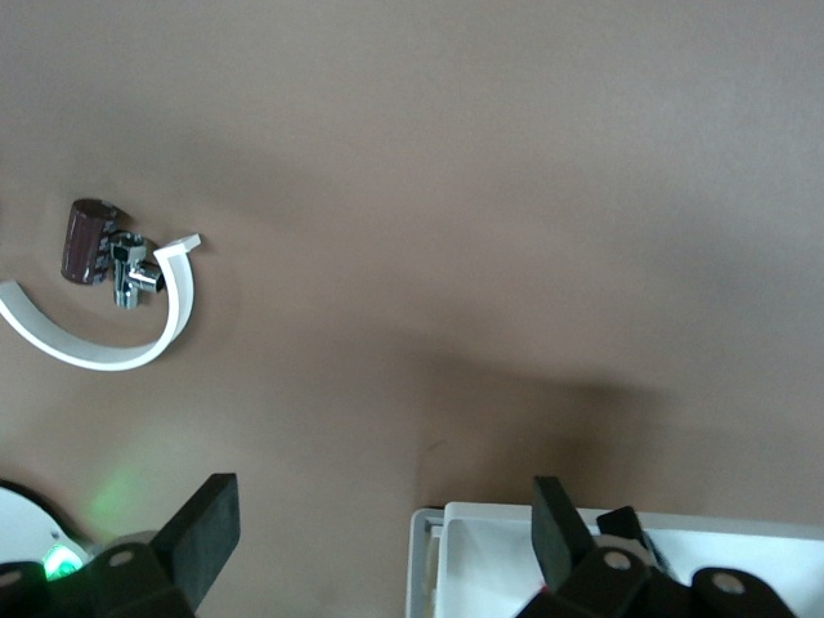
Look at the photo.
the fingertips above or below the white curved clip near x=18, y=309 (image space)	below
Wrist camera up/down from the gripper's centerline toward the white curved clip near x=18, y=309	up
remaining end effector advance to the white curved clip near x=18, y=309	24.5 cm
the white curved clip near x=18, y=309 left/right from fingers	31.6 cm left
